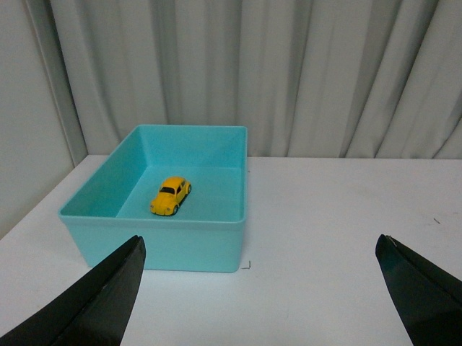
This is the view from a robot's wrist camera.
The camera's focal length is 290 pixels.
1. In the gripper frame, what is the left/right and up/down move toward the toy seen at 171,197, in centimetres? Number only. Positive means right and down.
[-11.2, 21.2]
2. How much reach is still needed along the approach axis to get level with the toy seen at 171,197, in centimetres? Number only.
34.1
